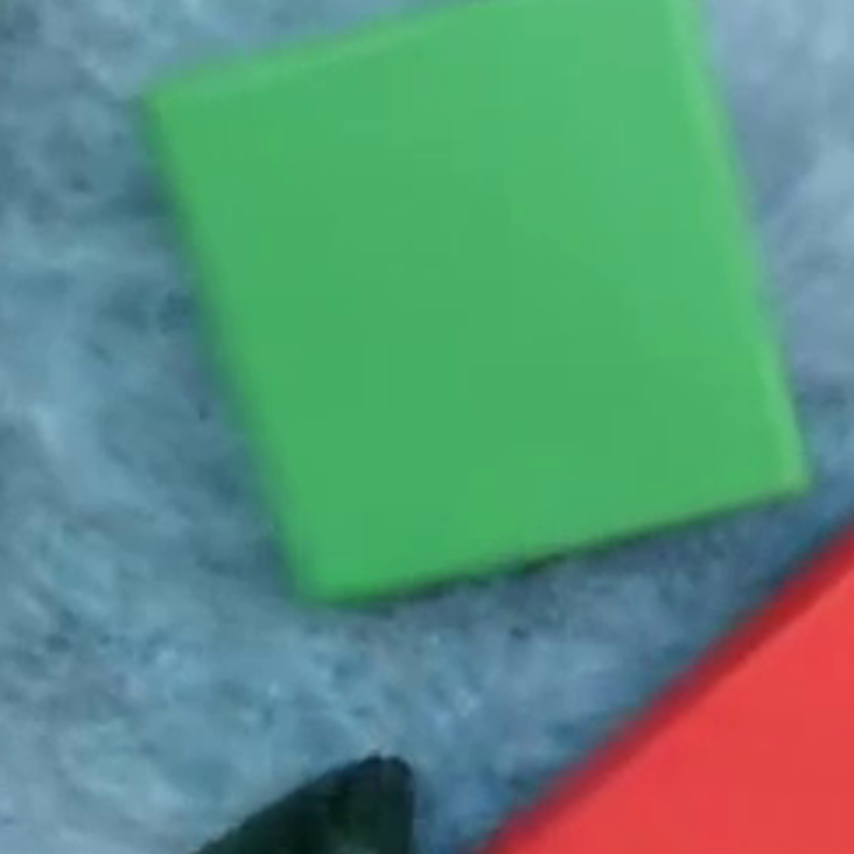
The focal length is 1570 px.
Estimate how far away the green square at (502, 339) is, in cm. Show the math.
Actual span ≈ 3.4 cm
Opposite edges: (410, 17), (562, 548)
Span in pixels = sqrt((562 - 410)^2 + (548 - 17)^2) = 552 px
Depth = focal length * actual span / span in pixels = 1570 * 3.4 / 552 = 9.7 cm
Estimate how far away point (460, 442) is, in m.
0.101
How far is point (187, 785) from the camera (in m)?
0.119
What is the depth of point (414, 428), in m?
0.101
